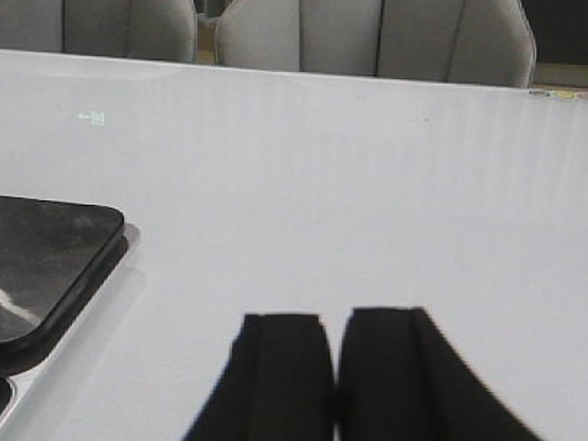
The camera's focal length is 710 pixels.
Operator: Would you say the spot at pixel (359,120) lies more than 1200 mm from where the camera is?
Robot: no
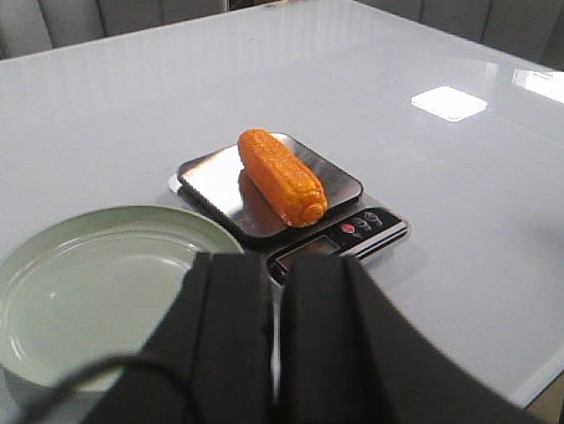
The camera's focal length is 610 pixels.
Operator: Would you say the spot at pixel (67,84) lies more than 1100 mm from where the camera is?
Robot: no
